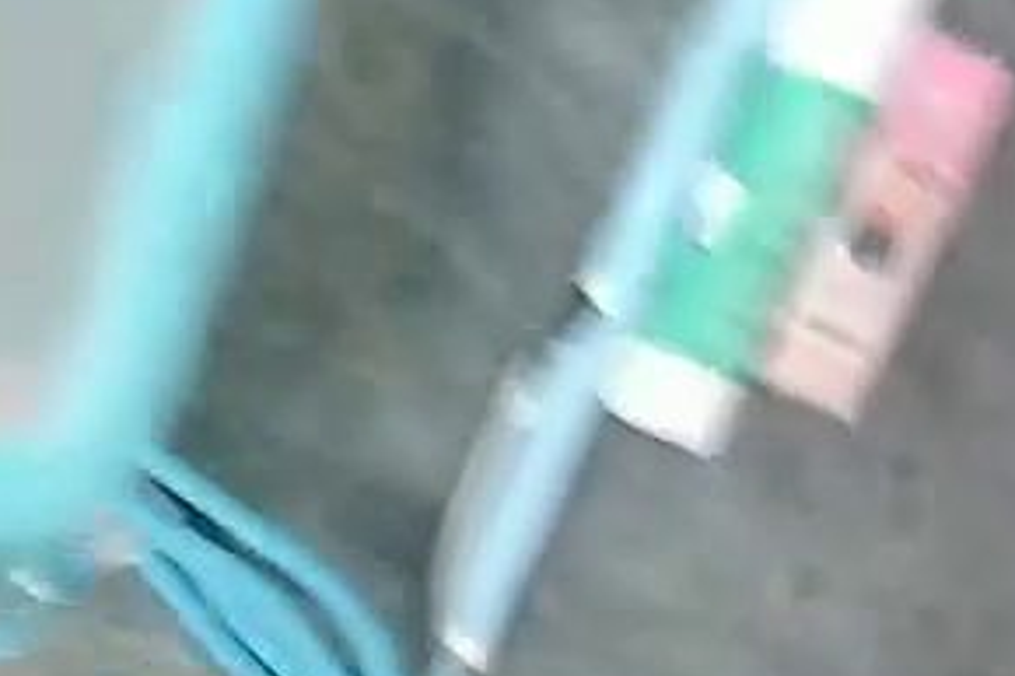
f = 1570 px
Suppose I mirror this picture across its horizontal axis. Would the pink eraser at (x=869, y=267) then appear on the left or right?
right

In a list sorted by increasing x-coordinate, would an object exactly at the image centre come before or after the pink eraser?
before

